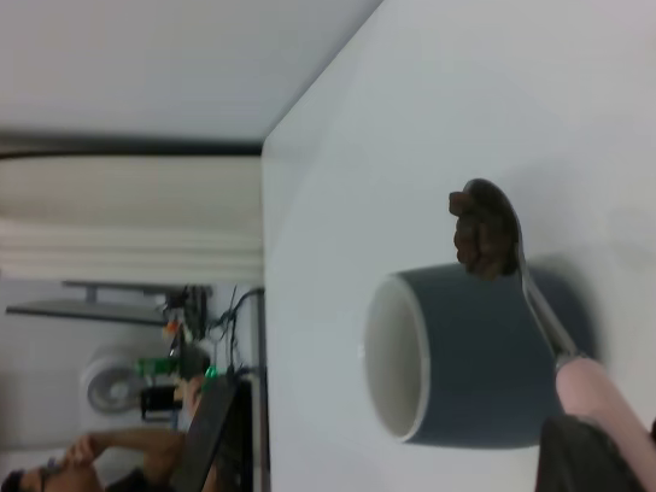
Q: Can you tell how far the spot at pixel [238, 474] is from the camera (inches)?
A: 53.6 inches
Q: Where in the image do you see the grey cup, and how far from the camera (in inches)?
A: [457, 353], 12.0 inches
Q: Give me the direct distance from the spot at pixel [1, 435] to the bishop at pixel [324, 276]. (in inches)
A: not found
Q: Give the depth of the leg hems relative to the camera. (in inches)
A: not found
